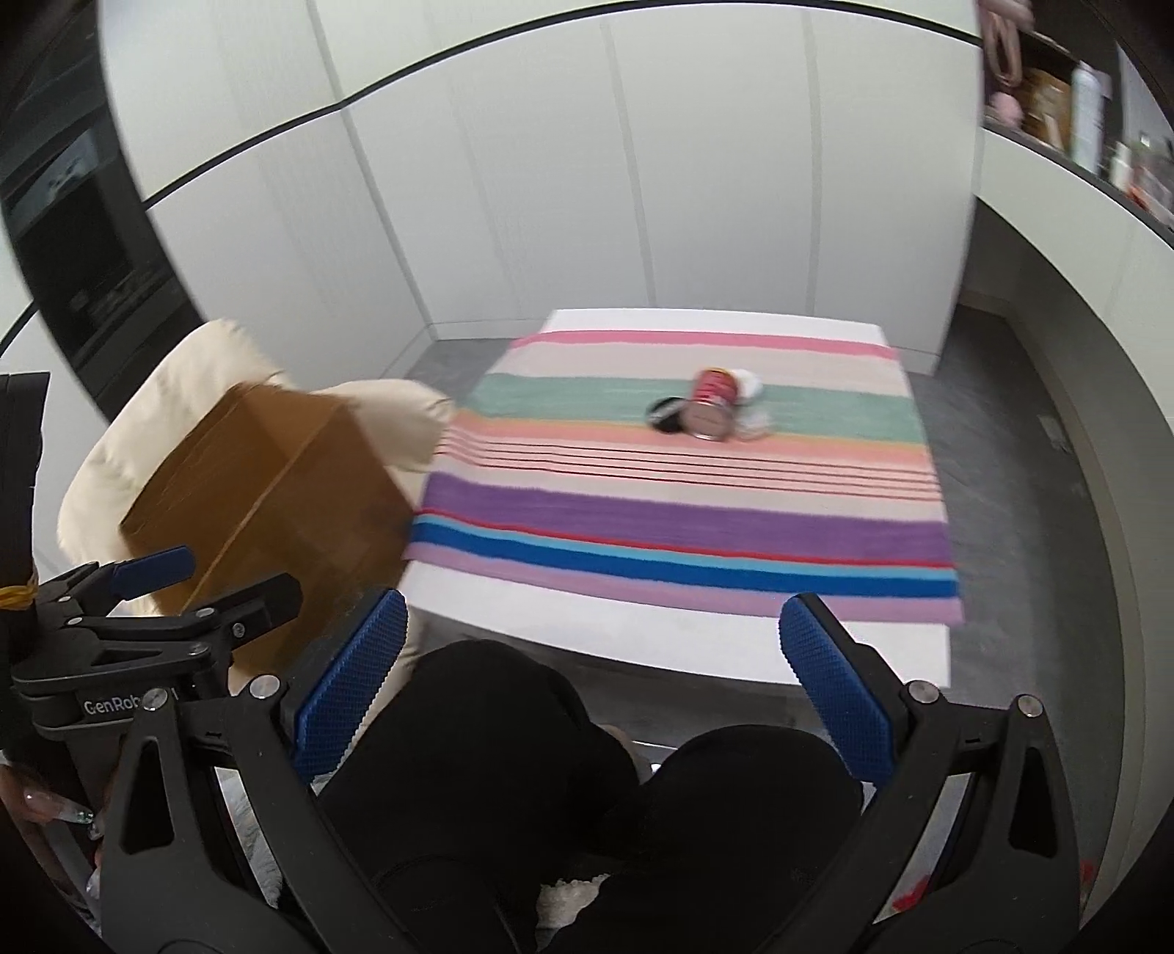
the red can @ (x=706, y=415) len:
8.0 centimeters
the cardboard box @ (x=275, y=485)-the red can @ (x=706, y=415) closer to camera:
The cardboard box
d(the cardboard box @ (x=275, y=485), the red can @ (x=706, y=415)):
43.0 centimeters
